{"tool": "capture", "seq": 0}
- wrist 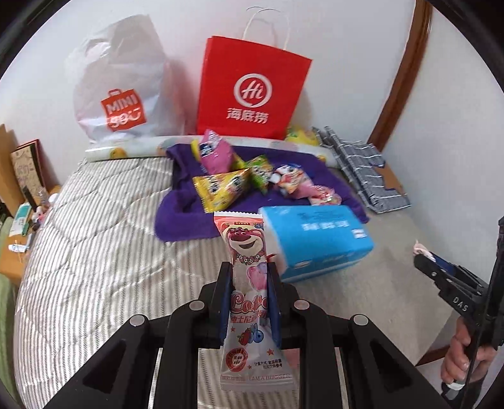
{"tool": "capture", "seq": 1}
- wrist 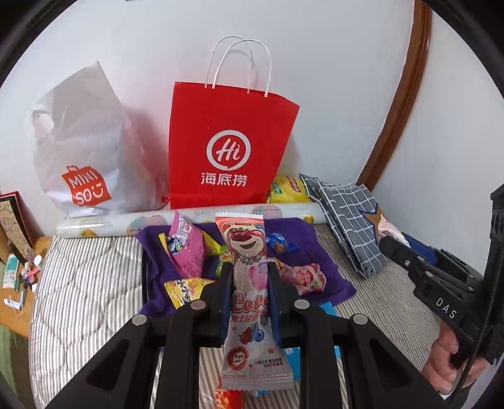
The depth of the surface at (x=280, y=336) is 6.5 centimetres.
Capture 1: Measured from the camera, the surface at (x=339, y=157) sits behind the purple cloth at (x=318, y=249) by 20.2 centimetres.
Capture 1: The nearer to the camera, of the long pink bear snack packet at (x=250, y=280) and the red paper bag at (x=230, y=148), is the long pink bear snack packet.
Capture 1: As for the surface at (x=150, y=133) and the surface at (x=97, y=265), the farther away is the surface at (x=150, y=133).
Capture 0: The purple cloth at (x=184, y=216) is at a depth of 22.5 centimetres.
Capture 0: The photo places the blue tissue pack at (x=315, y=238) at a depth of 21.4 centimetres.
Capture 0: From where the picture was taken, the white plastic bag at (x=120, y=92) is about 27.0 centimetres away.
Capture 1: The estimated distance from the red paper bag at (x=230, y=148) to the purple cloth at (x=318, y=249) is 26.7 centimetres.
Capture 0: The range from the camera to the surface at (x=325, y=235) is 22.1 centimetres.
